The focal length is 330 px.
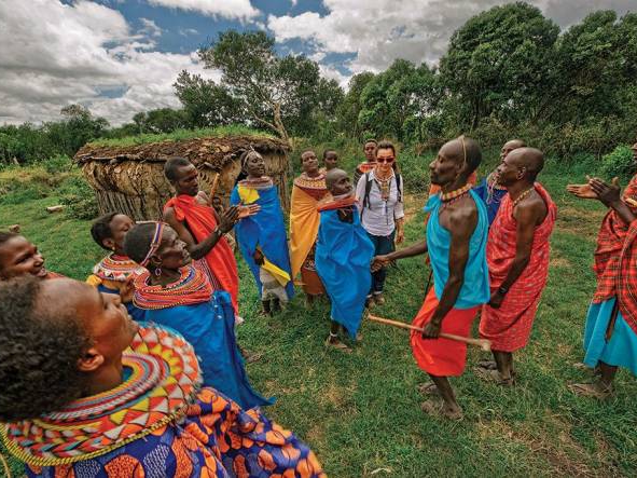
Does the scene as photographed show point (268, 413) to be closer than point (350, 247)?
Yes

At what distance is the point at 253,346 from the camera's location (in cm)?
370

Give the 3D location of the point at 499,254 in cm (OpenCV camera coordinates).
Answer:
(145, 12, 265)

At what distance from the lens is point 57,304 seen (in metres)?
0.85

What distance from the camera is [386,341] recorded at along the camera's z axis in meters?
3.57

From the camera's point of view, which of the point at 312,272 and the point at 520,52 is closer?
the point at 312,272

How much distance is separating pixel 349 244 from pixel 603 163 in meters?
10.4

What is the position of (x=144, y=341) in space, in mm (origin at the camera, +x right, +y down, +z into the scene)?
(-664, 391, 1245)

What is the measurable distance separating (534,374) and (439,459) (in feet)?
4.38

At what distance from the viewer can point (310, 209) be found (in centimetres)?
398

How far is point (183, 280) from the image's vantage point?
1875mm

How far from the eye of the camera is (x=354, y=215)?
3356 millimetres

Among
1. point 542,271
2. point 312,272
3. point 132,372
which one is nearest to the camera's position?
point 132,372

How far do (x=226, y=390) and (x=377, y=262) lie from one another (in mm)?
1609

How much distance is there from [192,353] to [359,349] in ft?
8.20

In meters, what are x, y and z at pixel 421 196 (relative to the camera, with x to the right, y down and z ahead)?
(3.03, -1.24, 9.67)

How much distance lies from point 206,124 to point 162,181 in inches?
721

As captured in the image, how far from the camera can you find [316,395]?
2.98m

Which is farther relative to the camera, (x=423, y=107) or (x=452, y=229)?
(x=423, y=107)

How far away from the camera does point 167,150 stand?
583 centimetres

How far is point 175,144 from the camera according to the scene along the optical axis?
20.1ft

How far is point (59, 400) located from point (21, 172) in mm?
24865

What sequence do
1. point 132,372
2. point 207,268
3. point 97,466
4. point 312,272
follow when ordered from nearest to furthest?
point 97,466
point 132,372
point 207,268
point 312,272
